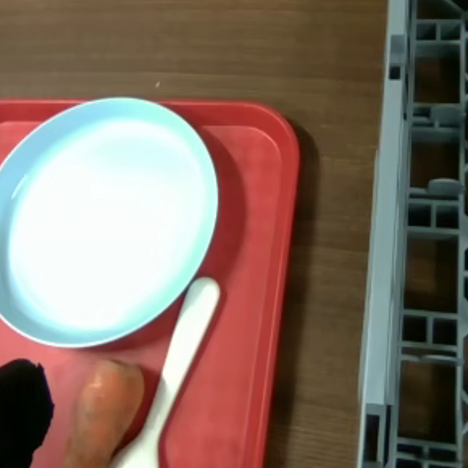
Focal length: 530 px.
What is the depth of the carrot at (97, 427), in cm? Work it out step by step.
True size ≈ 2.9 cm
Edge pixels: (74, 417), (120, 437)
Size in pixels = √((120 − 74)² + (437 − 417)²) = 50 px
Depth = focal length × true size / size in pixels = 530 × 2.9 / 50 = 30.7 cm
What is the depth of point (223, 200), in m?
0.374
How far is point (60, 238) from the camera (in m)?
0.382
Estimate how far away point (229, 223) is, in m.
0.367
